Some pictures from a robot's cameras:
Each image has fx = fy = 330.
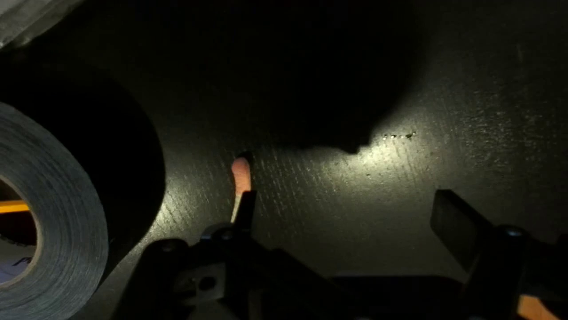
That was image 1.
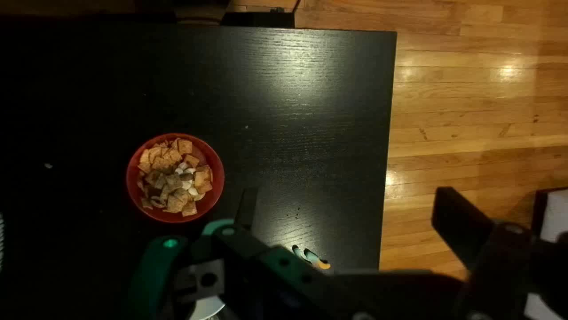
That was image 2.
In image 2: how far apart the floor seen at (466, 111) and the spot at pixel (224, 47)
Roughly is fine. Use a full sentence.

Going straight from the floor seen at (466, 111) to the spot at pixel (224, 47) covers 1.37 m.

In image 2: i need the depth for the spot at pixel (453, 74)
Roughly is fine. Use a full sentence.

In camera coordinates, the spot at pixel (453, 74) has a depth of 1.42 m.

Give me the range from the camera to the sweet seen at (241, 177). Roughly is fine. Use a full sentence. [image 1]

The range from the camera to the sweet seen at (241, 177) is 0.22 m.

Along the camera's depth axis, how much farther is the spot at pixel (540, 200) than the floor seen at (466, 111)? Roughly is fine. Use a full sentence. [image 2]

Depth-wise, the spot at pixel (540, 200) exceeds the floor seen at (466, 111) by 0.25 m.

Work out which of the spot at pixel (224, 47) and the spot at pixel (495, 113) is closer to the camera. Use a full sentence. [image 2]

Between the spot at pixel (224, 47) and the spot at pixel (495, 113), the one closer to the camera is the spot at pixel (224, 47).

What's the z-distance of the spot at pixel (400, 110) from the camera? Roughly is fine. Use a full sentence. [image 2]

The camera sees the spot at pixel (400, 110) at a depth of 1.39 m.

